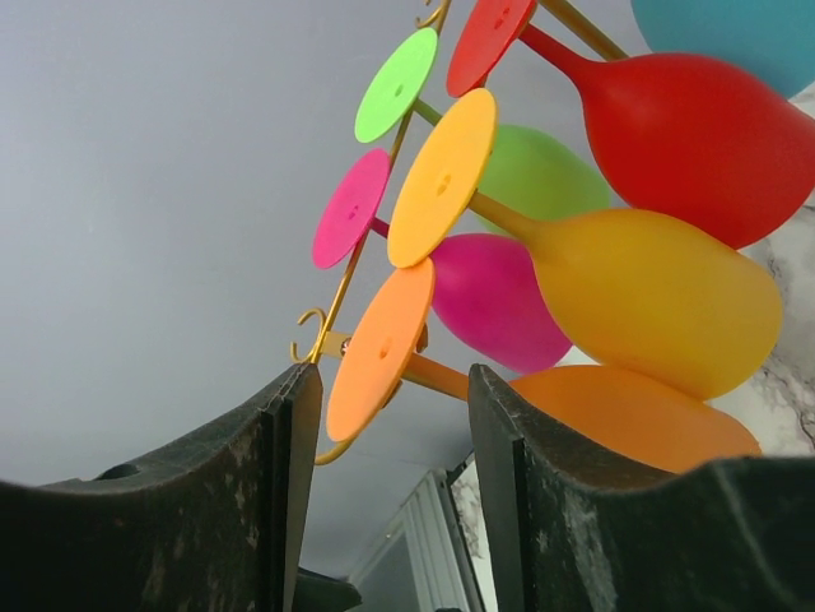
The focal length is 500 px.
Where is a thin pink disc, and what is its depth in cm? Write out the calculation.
Position in the image: (349, 213)
Edges: (322, 268), (381, 149)
Apparent span = sqrt((381 - 322)^2 + (268 - 149)^2) = 133 px
Actual span: about 7.3 cm
Depth = focal length * actual span / apparent span = 500 * 7.3 / 133 = 27.4 cm
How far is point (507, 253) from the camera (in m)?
0.312
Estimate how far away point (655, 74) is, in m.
0.220
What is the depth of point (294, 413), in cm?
11.3
